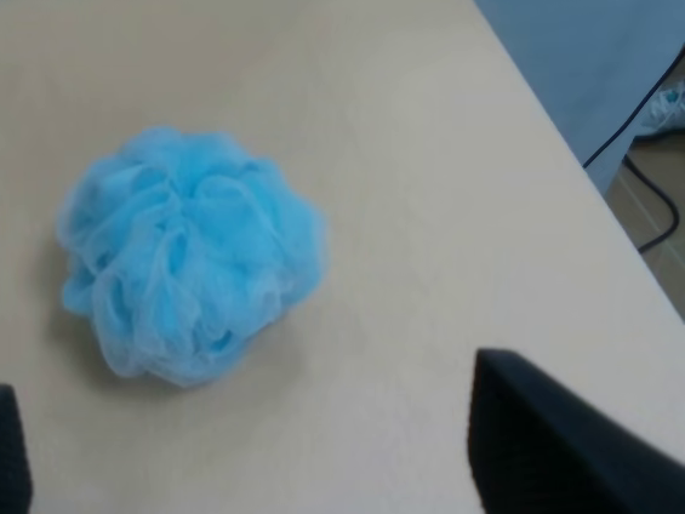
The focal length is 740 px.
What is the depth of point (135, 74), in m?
0.56
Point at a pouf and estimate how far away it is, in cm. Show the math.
Position in the image: (190, 255)
Endpoints: (93, 327), (272, 164)
Span in pixels = sqrt((272 - 93)**2 + (327 - 164)**2) = 242 px
Real span ~ 12.5 cm
Depth = focal length * real span / span in pixels = 740 * 12.5 / 242 = 38.2 cm
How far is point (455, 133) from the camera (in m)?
0.53
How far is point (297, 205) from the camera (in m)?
0.39
